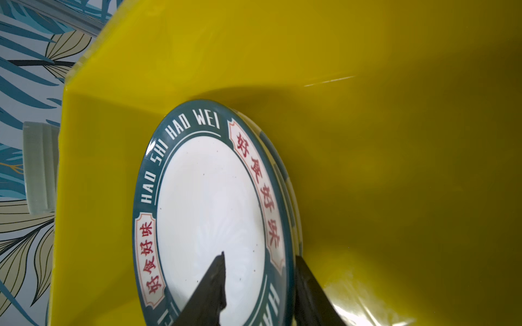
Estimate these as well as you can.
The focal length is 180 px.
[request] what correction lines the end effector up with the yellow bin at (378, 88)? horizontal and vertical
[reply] right by 7 centimetres and up by 7 centimetres
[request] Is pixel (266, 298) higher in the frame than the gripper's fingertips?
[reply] no
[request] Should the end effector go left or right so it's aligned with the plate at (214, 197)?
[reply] left
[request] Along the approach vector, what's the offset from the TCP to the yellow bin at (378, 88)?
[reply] 4 centimetres
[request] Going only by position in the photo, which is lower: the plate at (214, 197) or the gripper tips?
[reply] the gripper tips
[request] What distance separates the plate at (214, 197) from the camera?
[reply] 15 centimetres
